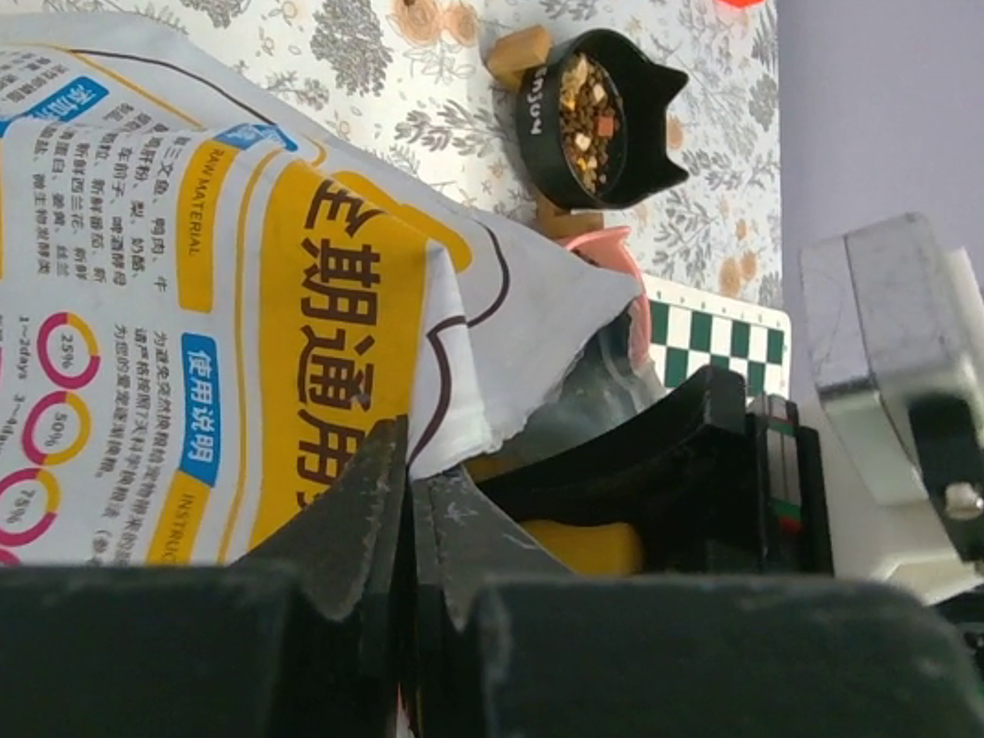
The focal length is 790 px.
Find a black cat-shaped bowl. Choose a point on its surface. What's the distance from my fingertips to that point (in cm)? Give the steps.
Where the fingertips would meet: at (407, 436), depth ≈ 14.9 cm
Black cat-shaped bowl: at (645, 173), depth ≈ 59.1 cm
Forward = object depth − fingertip depth = 59.1 − 14.9 = 44.2 cm
Right of the fingertips ≈ 17.2 cm
Down from the fingertips ≈ -14.1 cm
Total distance = √(forward² + right² + down²) = √(44.2² + 17.2² + (-14.1)²) = 49.5 cm
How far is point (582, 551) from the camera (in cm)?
21.0
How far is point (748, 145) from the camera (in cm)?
79.1
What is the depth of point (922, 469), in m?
0.128
